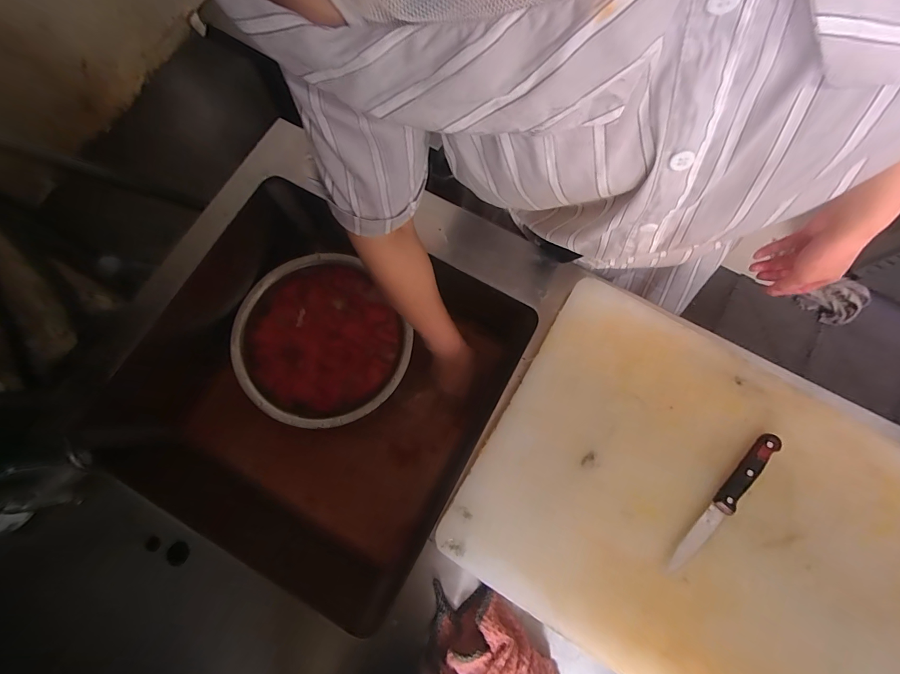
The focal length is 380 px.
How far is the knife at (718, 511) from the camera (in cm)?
37.4
